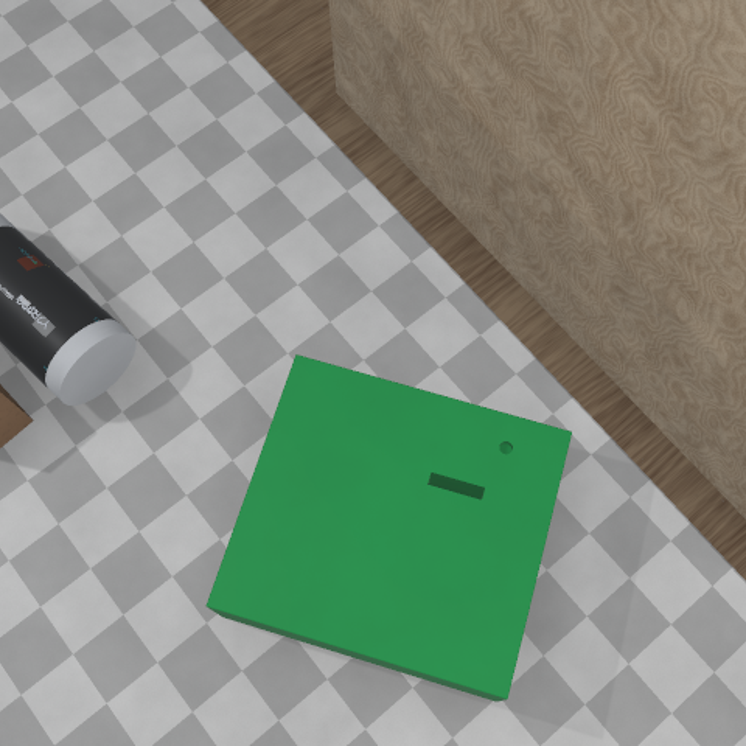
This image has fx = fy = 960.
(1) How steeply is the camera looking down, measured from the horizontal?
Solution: Approximately 70°
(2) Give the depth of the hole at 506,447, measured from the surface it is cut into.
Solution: Approximately 0.2 inches
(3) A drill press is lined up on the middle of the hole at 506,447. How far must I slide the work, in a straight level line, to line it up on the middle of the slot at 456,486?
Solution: Approximately 1.6 inches
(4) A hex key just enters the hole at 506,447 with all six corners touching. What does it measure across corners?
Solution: Approximately 0.3 inches
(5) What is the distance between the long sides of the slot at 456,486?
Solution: Approximately 0.3 inches
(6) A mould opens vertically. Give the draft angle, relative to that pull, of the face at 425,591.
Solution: Approximately 90°
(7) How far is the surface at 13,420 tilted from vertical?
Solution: Approximately 0°
